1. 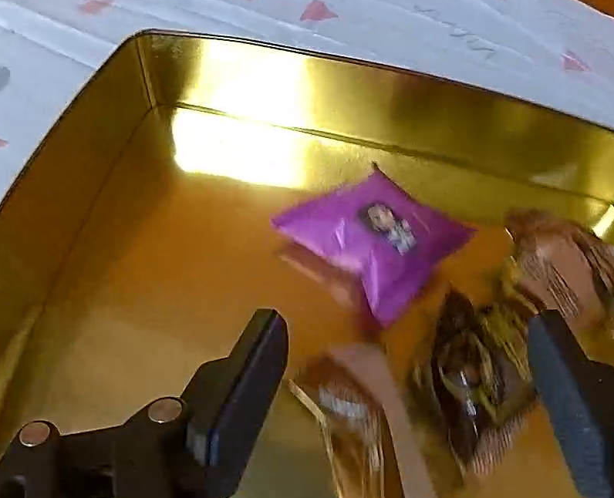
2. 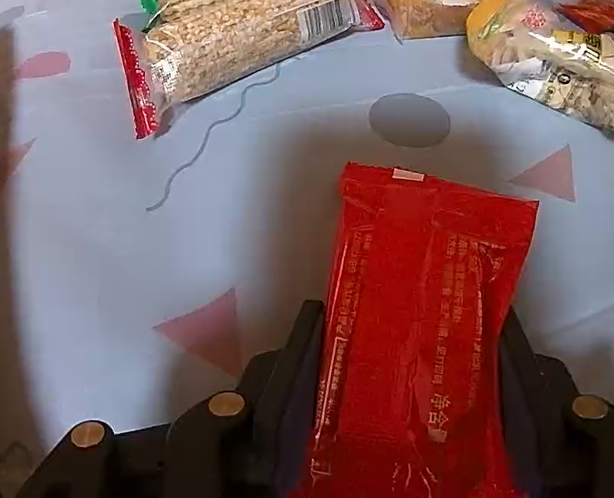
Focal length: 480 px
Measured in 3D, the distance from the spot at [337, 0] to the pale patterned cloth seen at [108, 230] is 127 mm.
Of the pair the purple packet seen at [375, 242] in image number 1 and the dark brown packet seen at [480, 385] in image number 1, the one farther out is the purple packet.
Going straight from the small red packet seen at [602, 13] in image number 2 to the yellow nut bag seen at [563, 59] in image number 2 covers 80 mm.
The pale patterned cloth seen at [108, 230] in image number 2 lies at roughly 146 mm from the camera.
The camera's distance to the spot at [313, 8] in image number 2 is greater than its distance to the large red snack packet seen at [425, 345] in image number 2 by 72 mm.
